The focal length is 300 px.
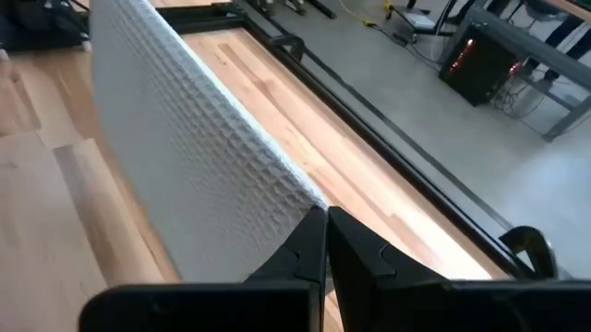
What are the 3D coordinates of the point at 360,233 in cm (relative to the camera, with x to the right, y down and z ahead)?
(1.7, 1.8, 8.0)

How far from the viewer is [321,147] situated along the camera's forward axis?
502mm

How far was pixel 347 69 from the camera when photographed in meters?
2.507

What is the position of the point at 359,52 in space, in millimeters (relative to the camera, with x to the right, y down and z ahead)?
(582, -1078, 2797)

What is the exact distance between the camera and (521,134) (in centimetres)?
244.8

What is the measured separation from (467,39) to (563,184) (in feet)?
4.330

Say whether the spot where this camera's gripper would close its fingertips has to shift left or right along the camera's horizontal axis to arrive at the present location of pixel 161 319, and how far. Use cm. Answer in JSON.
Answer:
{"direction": "left", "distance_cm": 2.7}

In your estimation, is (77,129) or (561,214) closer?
(77,129)

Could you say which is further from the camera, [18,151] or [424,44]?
[424,44]

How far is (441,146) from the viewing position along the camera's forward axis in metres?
2.075

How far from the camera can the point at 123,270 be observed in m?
0.292

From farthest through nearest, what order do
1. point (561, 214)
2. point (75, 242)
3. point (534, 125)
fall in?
point (534, 125) → point (561, 214) → point (75, 242)

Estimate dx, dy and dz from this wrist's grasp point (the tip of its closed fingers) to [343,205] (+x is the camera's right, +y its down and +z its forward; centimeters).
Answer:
(5.4, 3.6, 31.9)

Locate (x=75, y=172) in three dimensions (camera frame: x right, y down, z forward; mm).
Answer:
(-264, 7, 352)

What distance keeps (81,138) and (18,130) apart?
71mm

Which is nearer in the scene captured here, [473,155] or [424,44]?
[473,155]

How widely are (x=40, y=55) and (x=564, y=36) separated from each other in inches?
126.51

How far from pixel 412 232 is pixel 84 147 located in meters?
0.453

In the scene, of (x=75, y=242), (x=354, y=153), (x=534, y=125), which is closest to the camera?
(x=75, y=242)

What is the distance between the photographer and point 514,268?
0.414 m

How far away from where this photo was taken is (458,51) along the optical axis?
2.543 metres

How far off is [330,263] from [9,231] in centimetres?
35.5

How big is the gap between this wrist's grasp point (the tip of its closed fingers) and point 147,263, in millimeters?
266

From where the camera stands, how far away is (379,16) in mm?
3228

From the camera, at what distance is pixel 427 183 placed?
0.479 metres

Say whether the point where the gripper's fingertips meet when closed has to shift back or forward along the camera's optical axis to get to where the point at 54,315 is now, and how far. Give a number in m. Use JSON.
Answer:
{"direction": "forward", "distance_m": 0.146}

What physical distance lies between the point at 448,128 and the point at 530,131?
0.864 meters
